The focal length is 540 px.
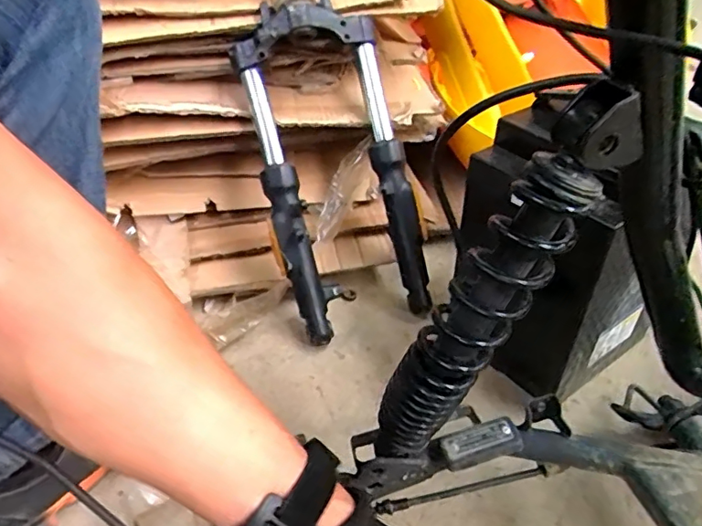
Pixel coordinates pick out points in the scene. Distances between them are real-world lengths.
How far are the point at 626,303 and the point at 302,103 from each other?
1.431ft

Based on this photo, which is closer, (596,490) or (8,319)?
(8,319)

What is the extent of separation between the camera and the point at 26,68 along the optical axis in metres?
0.308

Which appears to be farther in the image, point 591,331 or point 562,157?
point 591,331

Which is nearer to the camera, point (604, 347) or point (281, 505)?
point (281, 505)

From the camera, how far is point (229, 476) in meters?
0.263

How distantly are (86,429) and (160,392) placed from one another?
34 mm

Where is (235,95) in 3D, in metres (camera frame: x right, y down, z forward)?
(-0.142, -0.207, 0.664)

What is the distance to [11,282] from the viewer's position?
226 millimetres

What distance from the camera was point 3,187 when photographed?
8.69 inches

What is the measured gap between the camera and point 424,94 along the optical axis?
0.728 m

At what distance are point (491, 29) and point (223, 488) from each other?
0.730 metres

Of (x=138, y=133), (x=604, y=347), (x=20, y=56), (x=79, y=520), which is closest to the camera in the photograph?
(x=20, y=56)

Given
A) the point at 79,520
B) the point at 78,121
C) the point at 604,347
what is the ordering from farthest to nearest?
the point at 604,347 → the point at 79,520 → the point at 78,121

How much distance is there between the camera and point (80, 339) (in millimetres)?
235

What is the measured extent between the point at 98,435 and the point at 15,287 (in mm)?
74

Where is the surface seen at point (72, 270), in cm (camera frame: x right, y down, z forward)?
(-12.1, 0.3, 23.5)

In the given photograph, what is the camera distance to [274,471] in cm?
27.3

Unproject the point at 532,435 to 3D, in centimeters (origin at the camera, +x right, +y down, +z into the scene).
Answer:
(14.2, 13.5, 42.4)

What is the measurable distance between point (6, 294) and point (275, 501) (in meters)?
0.158

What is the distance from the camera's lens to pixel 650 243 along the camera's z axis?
458 millimetres

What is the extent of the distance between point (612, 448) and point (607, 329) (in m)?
0.171

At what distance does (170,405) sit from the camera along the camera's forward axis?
251 mm
